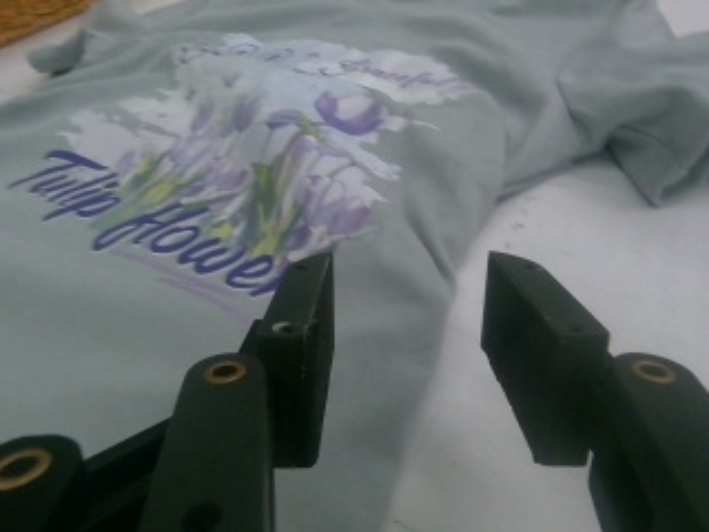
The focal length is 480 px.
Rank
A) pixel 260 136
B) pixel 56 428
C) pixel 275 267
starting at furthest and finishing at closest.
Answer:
pixel 260 136 → pixel 275 267 → pixel 56 428

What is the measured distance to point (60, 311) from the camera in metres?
0.190

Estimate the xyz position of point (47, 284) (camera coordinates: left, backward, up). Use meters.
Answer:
(0.127, -0.202, -0.008)

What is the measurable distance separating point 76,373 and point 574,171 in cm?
21.0

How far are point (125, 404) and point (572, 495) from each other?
0.440ft

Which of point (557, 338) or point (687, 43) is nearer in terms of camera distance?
point (557, 338)

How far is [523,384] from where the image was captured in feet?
0.270

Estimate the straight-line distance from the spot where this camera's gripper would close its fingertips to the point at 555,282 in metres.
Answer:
0.035

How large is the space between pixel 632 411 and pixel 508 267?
1.57 inches

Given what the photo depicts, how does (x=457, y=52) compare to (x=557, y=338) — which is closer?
(x=557, y=338)

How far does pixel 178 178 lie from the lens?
23.9cm

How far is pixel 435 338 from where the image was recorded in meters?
0.155

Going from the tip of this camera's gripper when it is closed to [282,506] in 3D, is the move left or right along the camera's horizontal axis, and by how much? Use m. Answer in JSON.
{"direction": "left", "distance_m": 0.031}

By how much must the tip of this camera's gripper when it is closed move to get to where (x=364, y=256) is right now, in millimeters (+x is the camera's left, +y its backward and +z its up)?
(8, -55, 10)

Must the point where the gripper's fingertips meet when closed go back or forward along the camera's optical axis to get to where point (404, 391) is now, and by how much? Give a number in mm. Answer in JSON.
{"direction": "forward", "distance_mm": 32}

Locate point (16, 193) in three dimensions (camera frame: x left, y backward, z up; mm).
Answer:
(174, -251, 37)

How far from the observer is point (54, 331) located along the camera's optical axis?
184mm

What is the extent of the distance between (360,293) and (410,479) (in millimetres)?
61

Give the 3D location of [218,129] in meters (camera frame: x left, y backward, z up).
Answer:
(0.072, -0.256, 0.072)

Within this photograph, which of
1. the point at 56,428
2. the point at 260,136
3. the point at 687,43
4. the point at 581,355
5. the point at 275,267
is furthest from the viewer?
the point at 687,43

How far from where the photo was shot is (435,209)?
184mm

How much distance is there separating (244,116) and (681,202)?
0.643 ft

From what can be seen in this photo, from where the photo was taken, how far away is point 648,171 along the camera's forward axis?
0.188m

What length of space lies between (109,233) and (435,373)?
0.522ft

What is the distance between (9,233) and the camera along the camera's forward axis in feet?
0.753

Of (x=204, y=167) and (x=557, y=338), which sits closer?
(x=557, y=338)

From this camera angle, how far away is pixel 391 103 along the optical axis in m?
0.237
